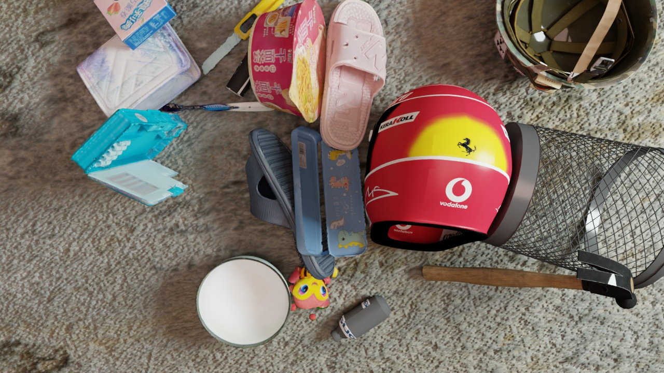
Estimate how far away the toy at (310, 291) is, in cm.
81.5
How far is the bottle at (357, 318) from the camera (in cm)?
82.5
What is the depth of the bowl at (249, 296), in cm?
80.0
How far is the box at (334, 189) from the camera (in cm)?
75.6
